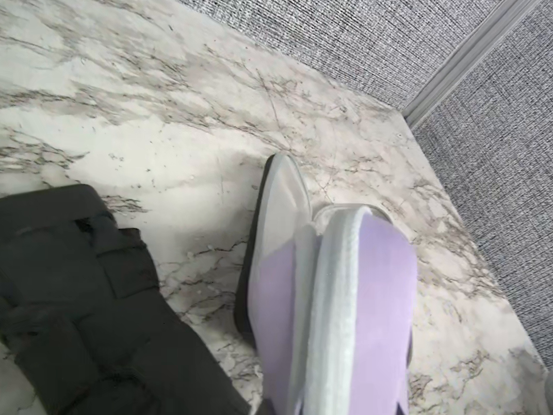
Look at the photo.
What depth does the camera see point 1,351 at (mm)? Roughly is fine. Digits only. 186
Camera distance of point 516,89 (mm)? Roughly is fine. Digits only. 628
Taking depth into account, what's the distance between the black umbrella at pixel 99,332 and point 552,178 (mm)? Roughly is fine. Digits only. 705
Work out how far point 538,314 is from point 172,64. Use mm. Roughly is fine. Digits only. 681
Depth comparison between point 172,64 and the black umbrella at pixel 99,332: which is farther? point 172,64
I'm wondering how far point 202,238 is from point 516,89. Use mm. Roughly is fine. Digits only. 672
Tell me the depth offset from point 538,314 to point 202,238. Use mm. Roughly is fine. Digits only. -272
